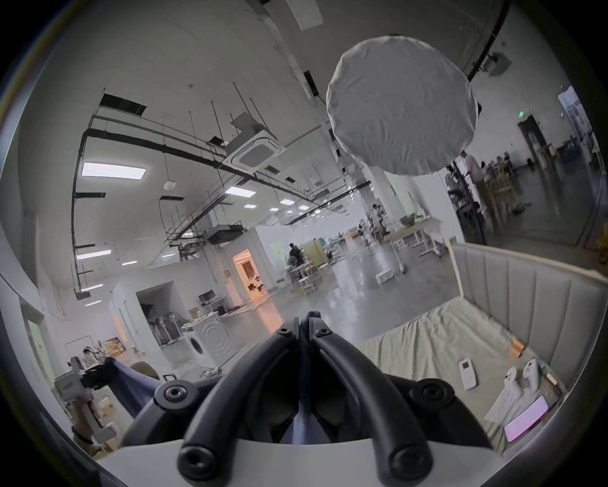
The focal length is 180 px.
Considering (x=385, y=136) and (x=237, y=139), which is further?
(x=237, y=139)

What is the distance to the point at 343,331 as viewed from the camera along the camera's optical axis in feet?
7.12

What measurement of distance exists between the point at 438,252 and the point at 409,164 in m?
2.63

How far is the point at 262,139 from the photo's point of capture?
2.85 metres

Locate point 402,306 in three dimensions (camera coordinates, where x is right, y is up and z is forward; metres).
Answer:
(1.234, -0.789, 1.961)

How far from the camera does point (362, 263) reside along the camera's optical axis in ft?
17.00

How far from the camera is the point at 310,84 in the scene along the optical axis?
3.16 metres

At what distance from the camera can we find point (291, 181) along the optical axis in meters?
8.00

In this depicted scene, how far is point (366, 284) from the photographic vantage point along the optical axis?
3.51 metres

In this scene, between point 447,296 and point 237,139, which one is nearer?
point 447,296

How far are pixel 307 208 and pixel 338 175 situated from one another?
202.6 cm

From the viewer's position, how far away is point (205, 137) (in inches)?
160.45

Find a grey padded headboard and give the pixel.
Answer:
(532, 295)

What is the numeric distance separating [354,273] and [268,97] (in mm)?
5312

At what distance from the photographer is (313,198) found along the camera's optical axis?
771.3cm

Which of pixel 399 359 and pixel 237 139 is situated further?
pixel 237 139

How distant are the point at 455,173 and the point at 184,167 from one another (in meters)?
7.85

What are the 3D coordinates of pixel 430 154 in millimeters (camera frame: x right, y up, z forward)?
(718, 509, 778)
